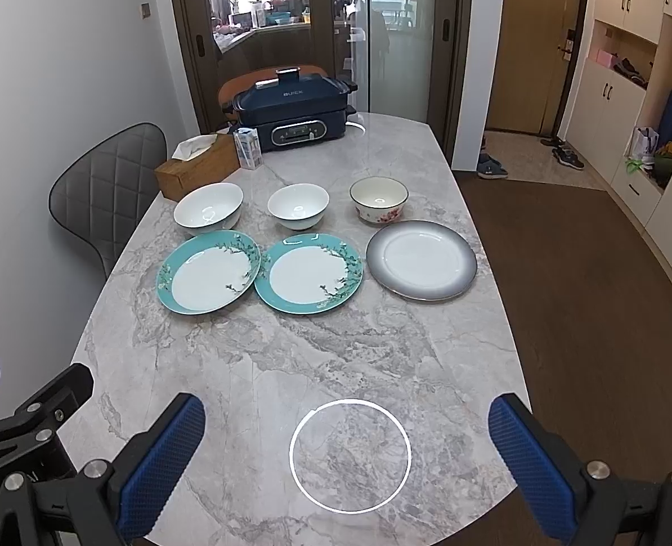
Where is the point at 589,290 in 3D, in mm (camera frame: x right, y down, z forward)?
(1437, 76, 1570)

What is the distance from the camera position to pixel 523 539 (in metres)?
0.82

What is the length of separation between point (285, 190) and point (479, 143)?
76.31 inches

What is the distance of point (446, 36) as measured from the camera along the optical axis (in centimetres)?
164.9

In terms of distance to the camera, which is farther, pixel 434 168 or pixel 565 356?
pixel 565 356

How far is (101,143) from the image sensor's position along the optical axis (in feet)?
2.94

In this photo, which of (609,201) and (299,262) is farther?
(609,201)

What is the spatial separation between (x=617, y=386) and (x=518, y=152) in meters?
2.26

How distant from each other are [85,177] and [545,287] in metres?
2.09

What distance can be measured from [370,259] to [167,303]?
38.1 centimetres

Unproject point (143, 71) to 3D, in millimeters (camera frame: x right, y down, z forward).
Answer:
(-989, -1049, 1344)

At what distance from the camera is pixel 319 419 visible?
17.27 inches

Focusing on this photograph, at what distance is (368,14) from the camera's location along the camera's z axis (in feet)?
5.42

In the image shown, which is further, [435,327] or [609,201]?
[609,201]

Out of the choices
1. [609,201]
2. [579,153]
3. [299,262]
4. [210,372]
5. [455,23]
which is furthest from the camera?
[579,153]

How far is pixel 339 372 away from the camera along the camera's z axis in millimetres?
487

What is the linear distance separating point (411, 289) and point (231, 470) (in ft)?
1.34

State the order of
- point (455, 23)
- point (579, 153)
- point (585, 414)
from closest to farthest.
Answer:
point (585, 414)
point (455, 23)
point (579, 153)

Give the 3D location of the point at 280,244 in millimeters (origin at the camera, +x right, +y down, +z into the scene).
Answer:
(-107, -55, 658)

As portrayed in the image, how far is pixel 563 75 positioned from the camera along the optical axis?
2.58 m

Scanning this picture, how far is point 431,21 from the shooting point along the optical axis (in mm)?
1661

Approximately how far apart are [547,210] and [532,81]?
5.510 feet

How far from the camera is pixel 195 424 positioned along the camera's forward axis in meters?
0.11
